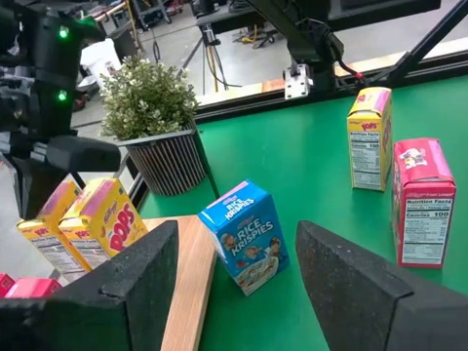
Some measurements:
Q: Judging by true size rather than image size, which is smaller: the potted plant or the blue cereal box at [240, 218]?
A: The blue cereal box
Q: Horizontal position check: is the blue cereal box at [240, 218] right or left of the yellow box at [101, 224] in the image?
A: Right
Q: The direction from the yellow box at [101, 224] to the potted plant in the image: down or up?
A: Up
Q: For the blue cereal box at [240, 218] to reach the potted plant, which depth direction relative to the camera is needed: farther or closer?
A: Farther
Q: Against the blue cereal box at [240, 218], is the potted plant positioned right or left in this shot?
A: Left
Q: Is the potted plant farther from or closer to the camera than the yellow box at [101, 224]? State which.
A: Farther
